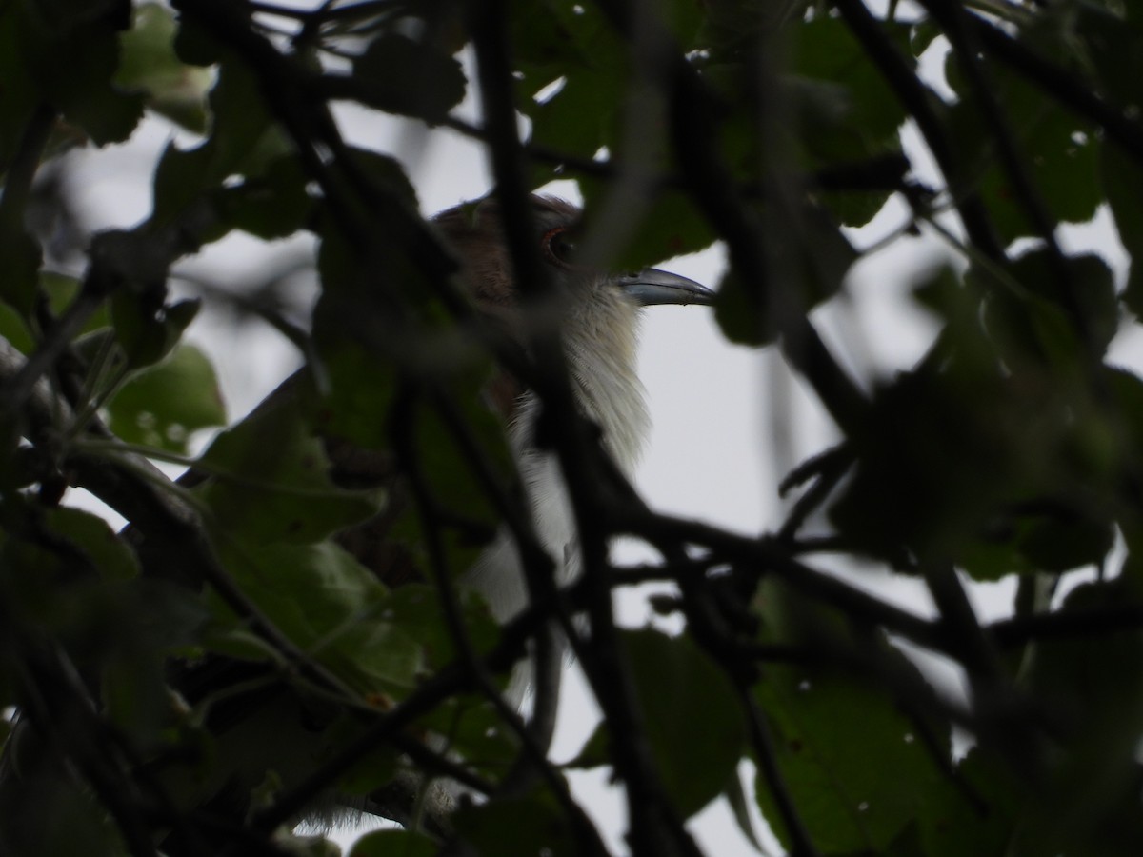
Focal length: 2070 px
> Estimate, in the real 3D scene, the distance from the green leaf located at column 322, row 612 to pixel column 321, row 521. Tell me briefly.
2.2 cm or so.
> Can you estimate how far pixel column 25, row 81 is from pixel column 73, row 10? Tell me briefly.
2.7 cm
> How far does pixel column 25, row 81 lie from the point of view of this shot? Tell me briefly.
It's roughly 48.7 cm from the lens.
